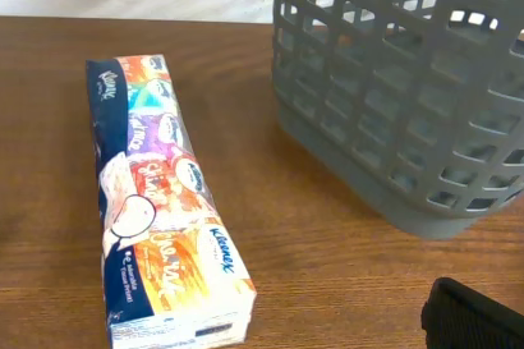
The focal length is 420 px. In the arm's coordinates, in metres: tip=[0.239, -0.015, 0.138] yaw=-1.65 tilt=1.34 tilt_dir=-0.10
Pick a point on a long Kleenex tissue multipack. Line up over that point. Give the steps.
Long Kleenex tissue multipack: pixel (178, 285)
Where the gripper would land: below the image
Gap right in the image ≈ -0.014 m
Gap up in the image ≈ 0.066 m
Image right, in the arm's axes = (cos(yaw), sin(yaw)) = (cos(-1.65), sin(-1.65)) = (-0.079, -0.997)
Image up, in the arm's axes = (-sin(yaw), cos(yaw)) = (0.997, -0.079)
Move = gap right * image right + gap up * image up = -0.014 * (-0.079, -0.997) + 0.066 * (0.997, -0.079) = (0.067, 0.009) m
Goal = tip + move = (0.239, -0.015) + (0.067, 0.009) = (0.306, -0.006) m
Distance to move = sqrt(0.067^2 + 0.009^2) = 0.068 m
Lined up to begin with (within 0.02 m)? 0.068 >= 0.02, so no
